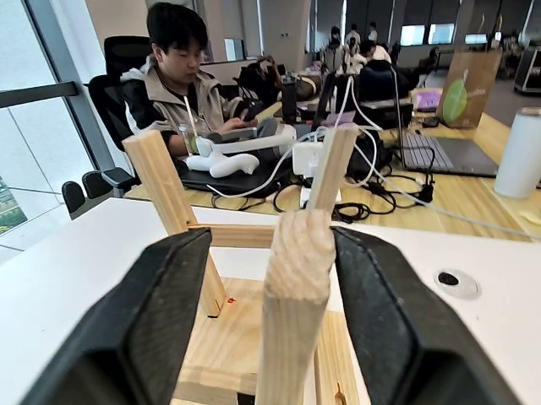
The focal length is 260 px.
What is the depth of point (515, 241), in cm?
43.9
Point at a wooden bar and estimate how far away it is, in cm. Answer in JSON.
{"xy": [303, 253], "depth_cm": 9.6}
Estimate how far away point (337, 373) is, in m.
0.253
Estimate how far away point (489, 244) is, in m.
0.436
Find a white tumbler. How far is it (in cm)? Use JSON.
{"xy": [519, 172], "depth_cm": 55.0}
